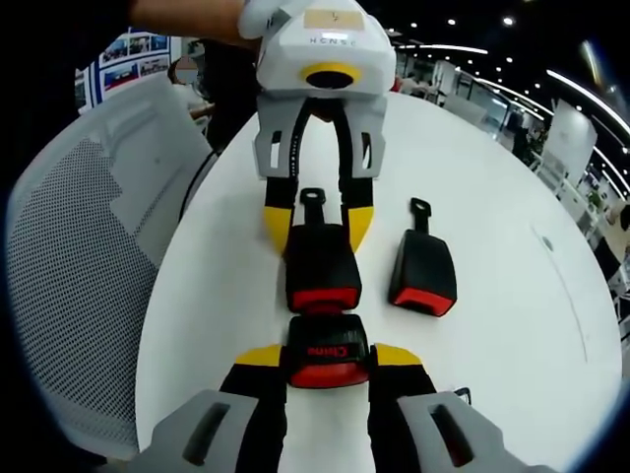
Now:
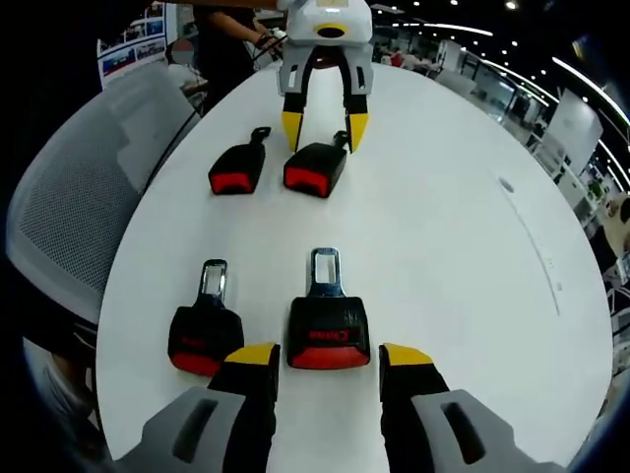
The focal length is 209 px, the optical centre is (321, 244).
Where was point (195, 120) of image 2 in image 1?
[212, 161]
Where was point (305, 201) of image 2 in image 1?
[413, 319]
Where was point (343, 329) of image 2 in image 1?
moved
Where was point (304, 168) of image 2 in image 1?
[424, 286]
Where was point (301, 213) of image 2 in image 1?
[414, 338]
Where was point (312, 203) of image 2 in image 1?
[421, 321]
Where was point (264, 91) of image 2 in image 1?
hidden
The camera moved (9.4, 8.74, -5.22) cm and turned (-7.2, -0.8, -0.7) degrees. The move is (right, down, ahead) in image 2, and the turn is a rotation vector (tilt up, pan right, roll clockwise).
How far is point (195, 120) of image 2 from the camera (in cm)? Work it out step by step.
Match in image 1: (212, 161)
Lens distortion: too large to triangulate
Depth: about 33.6 cm
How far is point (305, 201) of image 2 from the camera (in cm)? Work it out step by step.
Match in image 1: (413, 319)
Lens distortion: too large to triangulate
Depth: about 21.1 cm
